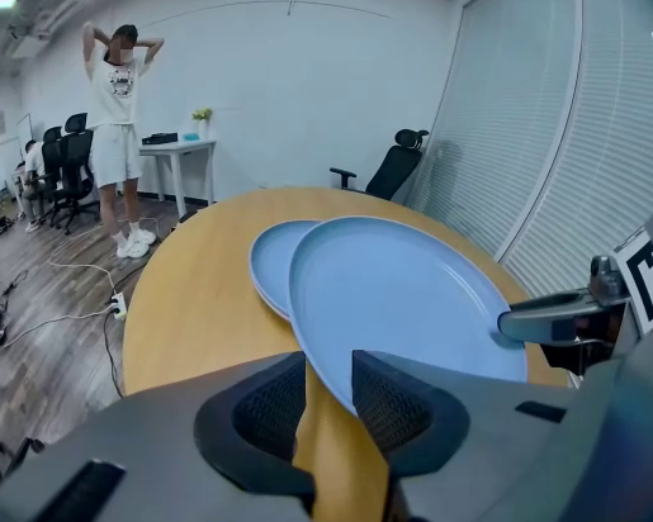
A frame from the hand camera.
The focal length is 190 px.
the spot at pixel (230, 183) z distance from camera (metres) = 1.9
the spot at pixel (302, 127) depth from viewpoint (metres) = 1.6
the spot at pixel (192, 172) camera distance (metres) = 1.8
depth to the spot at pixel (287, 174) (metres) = 1.9
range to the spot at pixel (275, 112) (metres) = 1.5
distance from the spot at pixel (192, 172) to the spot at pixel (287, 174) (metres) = 1.1
